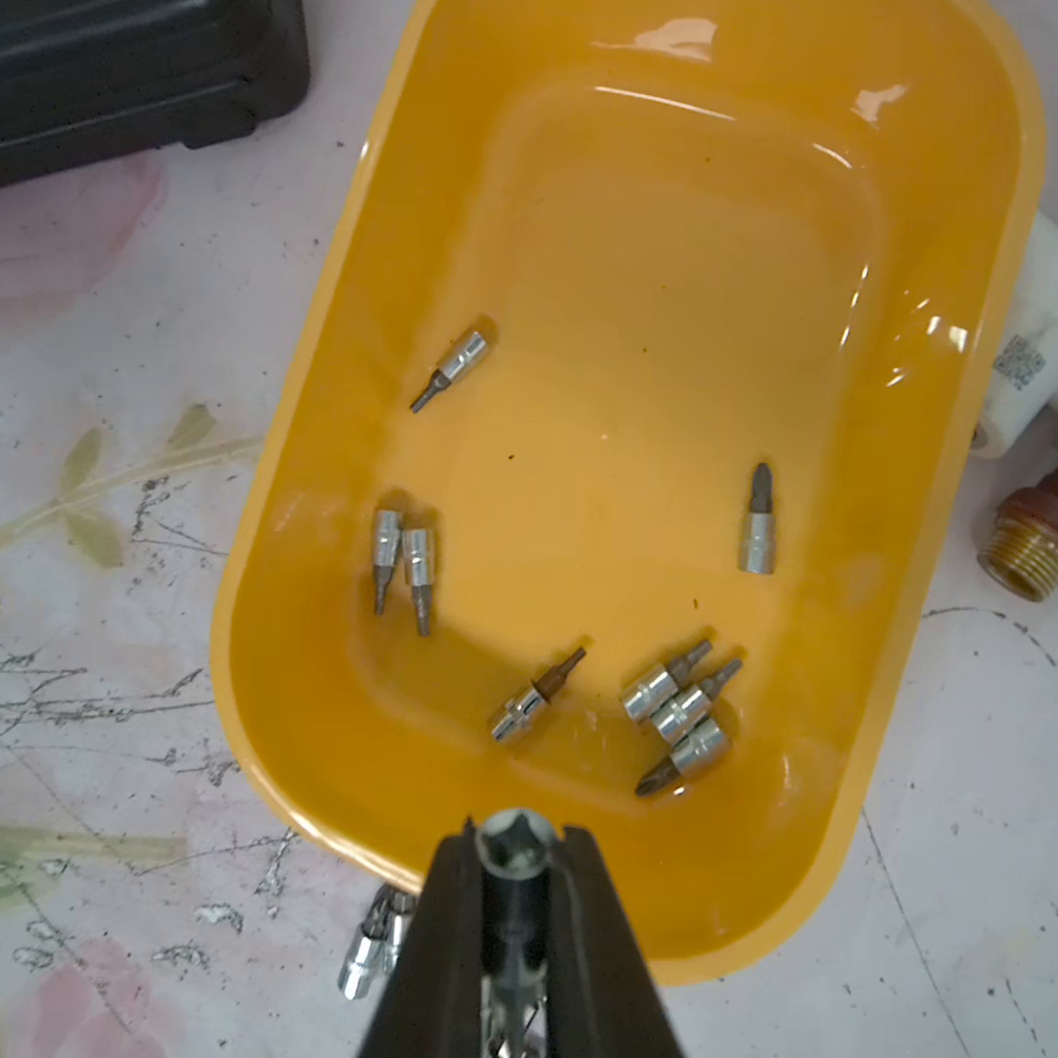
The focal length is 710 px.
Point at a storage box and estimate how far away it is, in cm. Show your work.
Location: (335, 285)
Endpoints: (309, 317), (947, 520)
Apparent size = √((947 - 309)² + (520 - 317)²) = 670 px
True size ≈ 16.2 cm
Distance = focal length · true size / apparent size = 710 · 16.2 / 670 = 17.2 cm
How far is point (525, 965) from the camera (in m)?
0.09
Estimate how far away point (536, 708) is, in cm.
23.0
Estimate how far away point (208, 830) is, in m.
0.25
